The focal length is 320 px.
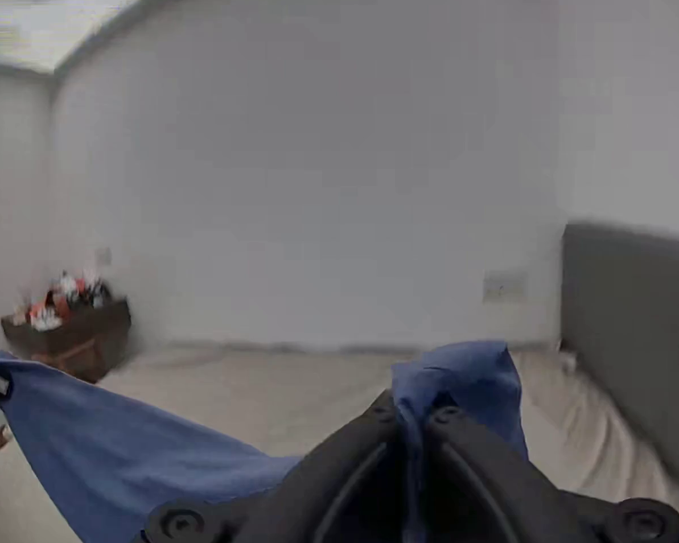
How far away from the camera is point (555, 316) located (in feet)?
3.708

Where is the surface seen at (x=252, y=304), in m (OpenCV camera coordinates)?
(-0.401, 0.149, 1.470)

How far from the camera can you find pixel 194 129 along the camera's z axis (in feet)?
4.493

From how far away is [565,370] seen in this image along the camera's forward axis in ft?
2.961

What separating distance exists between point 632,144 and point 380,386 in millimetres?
1105

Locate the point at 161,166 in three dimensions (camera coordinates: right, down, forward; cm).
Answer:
(-92.6, -50.6, 145.9)

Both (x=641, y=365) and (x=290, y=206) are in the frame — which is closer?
(x=641, y=365)

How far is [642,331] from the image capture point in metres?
0.523

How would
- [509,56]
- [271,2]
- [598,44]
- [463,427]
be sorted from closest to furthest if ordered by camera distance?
[463,427]
[598,44]
[509,56]
[271,2]

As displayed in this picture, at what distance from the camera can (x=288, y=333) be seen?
1.454 meters

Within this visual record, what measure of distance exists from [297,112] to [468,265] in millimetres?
931

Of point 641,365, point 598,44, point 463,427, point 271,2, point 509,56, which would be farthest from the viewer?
point 271,2

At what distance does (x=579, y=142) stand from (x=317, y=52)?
3.630ft

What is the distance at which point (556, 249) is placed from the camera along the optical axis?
42.33 inches

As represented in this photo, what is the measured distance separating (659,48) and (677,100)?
6.05 inches

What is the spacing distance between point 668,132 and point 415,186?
88.3cm

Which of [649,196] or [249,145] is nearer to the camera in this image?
[649,196]

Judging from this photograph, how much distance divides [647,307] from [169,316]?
1.991 meters

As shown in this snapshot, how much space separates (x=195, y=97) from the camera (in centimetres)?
133.6

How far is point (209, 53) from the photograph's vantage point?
1272 millimetres

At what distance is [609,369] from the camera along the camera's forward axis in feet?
2.227

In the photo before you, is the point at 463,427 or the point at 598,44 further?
the point at 598,44

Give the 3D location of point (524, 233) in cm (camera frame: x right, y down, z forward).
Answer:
(70.8, -14.9, 110.0)
